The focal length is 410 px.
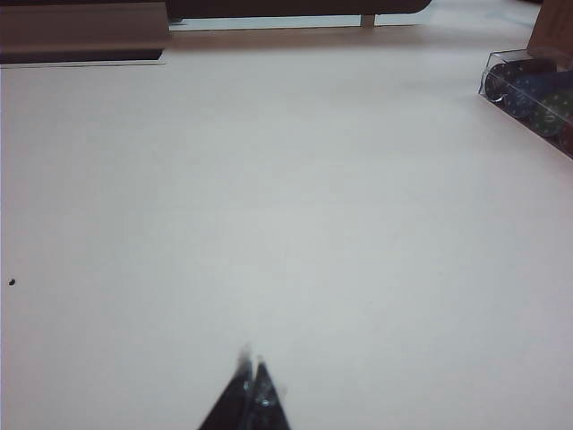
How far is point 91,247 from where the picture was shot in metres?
0.29

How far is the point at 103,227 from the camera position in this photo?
303 mm

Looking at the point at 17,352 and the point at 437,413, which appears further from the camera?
the point at 17,352

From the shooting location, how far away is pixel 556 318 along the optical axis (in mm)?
236

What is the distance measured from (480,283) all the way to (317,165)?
168 millimetres

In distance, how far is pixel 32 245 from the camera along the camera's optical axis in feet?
0.95

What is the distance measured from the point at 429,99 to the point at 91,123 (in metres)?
0.37

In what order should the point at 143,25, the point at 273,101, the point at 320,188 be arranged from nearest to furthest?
1. the point at 320,188
2. the point at 273,101
3. the point at 143,25

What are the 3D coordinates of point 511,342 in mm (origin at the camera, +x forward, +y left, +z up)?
(224, -120, -71)

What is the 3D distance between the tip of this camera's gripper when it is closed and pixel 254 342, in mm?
135

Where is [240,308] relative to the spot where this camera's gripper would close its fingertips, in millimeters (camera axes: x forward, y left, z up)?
(148, 22, -20)

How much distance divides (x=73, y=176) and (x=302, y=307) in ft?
0.79

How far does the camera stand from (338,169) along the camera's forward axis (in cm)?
35.8

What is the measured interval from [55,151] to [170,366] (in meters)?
0.27

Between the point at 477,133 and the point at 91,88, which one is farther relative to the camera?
the point at 91,88

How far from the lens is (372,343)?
0.737 ft

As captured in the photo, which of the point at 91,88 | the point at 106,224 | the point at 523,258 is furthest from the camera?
the point at 91,88

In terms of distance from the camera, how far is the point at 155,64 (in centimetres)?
56.7

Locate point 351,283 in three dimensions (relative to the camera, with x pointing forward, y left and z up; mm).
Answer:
(258, -38, -44)

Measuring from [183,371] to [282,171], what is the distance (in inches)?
7.60

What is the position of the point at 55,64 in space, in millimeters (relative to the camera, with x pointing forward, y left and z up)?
(570, 329, 208)

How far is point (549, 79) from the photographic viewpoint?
406mm

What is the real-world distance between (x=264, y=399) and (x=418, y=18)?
78.4 cm

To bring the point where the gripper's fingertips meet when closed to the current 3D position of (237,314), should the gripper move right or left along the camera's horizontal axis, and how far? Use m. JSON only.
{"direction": "left", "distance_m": 0.023}

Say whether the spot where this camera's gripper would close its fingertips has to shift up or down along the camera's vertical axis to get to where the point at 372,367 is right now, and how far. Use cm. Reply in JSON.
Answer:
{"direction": "down", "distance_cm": 4.3}

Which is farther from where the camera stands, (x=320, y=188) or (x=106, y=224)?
(x=320, y=188)

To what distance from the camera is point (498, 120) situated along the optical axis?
0.42 meters
